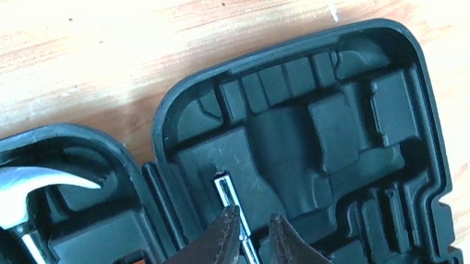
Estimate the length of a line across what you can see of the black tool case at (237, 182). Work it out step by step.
Actual size ~ 20.6 cm
Edge pixels: (35, 221), (443, 143)
Size in pixels = sqrt((443 - 35)**2 + (221 - 143)**2) = 415 px
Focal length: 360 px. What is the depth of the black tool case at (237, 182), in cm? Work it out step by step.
Depth = focal length * actual size / size in pixels = 360 * 20.6 / 415 = 17.9 cm
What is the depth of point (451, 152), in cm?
24.7
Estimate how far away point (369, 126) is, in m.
0.20
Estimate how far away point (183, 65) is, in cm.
17.7
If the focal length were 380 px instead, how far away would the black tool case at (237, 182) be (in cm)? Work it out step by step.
Depth = focal length * actual size / size in pixels = 380 * 20.6 / 415 = 18.9 cm
